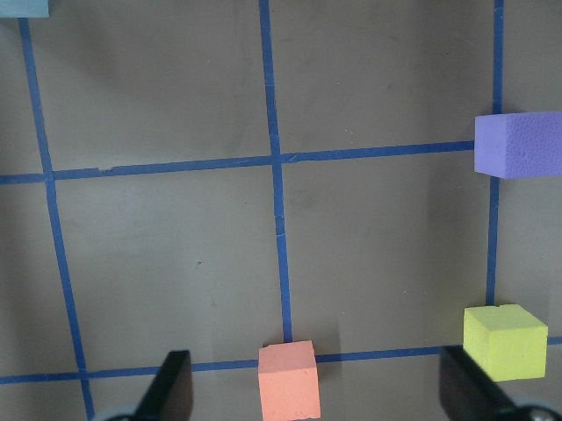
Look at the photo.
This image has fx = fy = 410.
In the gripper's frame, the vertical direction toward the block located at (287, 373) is down.
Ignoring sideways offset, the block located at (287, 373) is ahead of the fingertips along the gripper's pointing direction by 0.247 m.
